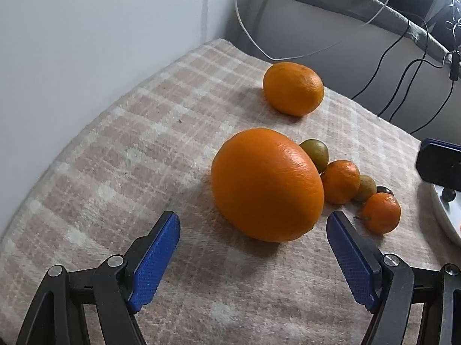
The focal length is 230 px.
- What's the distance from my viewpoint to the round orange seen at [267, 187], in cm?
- Around 11.9cm
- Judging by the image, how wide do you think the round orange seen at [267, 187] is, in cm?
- Around 7.1cm
